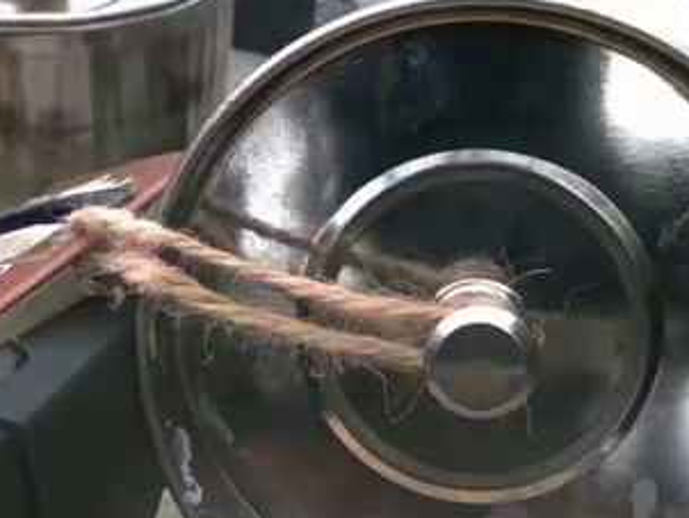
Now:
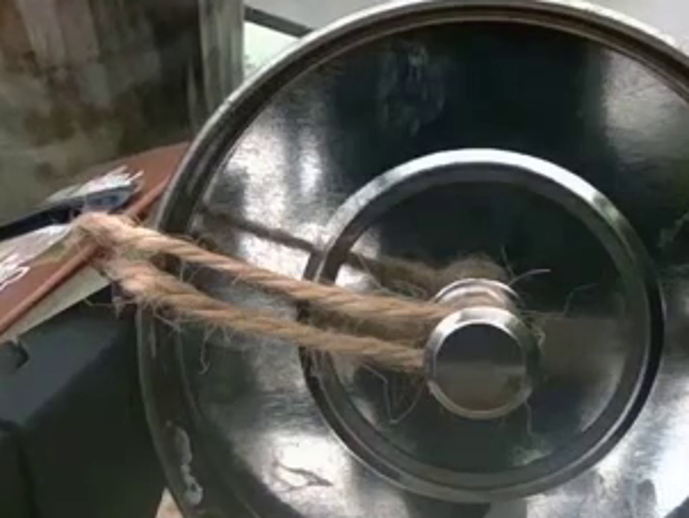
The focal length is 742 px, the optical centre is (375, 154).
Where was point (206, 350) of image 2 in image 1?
moved
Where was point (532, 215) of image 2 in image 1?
moved
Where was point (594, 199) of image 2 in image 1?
moved
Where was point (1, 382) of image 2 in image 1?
on the gripper
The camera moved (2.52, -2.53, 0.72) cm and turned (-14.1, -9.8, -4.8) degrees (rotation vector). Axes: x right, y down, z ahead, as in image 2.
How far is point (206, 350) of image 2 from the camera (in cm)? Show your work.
Match in image 1: it moved, so can't triangulate
Estimated depth: about 8.5 cm
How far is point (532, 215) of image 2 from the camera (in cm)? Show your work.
Match in image 1: it moved, so can't triangulate
Estimated depth: about 8.5 cm
